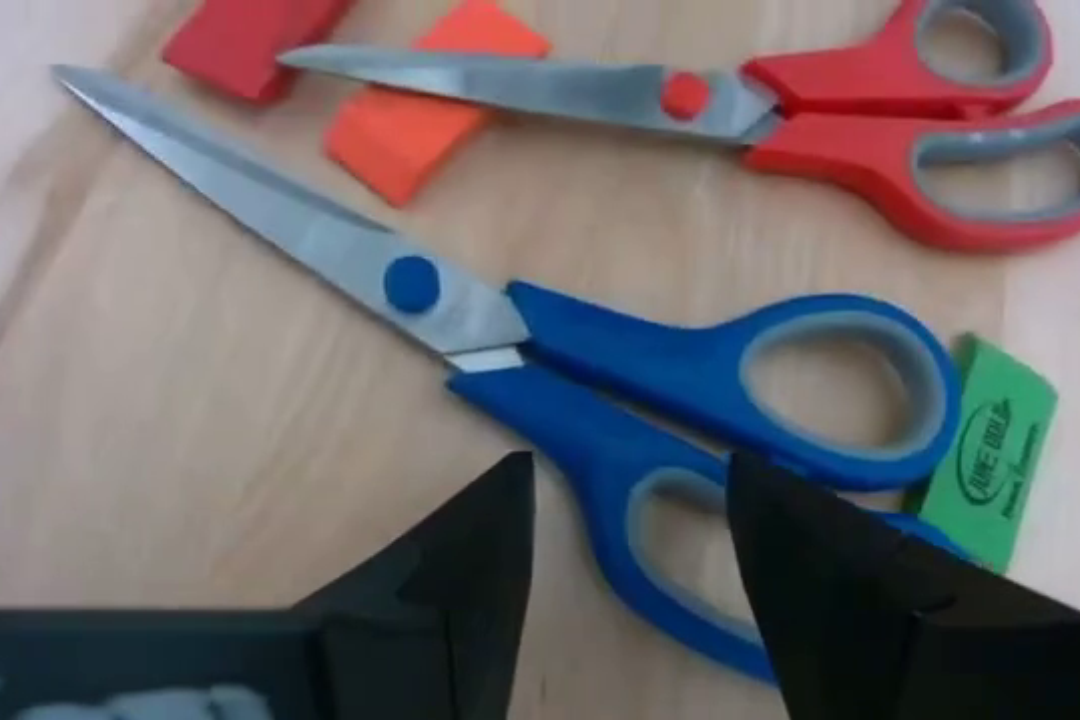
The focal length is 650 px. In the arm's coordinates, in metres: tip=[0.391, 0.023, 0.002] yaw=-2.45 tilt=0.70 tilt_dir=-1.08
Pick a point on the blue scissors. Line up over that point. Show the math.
Blue scissors: at (607, 362)
Where the gripper would land: (626, 477)
Gap right in the picture ≈ -0.003 m
Gap up in the picture ≈ 0.020 m
Picture right, in the arm's axes = (cos(yaw), sin(yaw)) = (cos(-2.45), sin(-2.45)) = (-0.770, -0.638)
Picture up, in the arm's axes = (-sin(yaw), cos(yaw)) = (0.638, -0.770)
Move = gap right · picture right + gap up · picture up = -0.003 · (-0.770, -0.638) + 0.020 · (0.638, -0.770) = (0.015, -0.013) m
Target = tip + move = (0.391, 0.023) + (0.015, -0.013) = (0.406, 0.010) m
Distance to move = √(0.015² + (-0.013)²) = 0.01985 m
Lined up already (within 0.02 m)? 0.01985 < 0.02, so yes
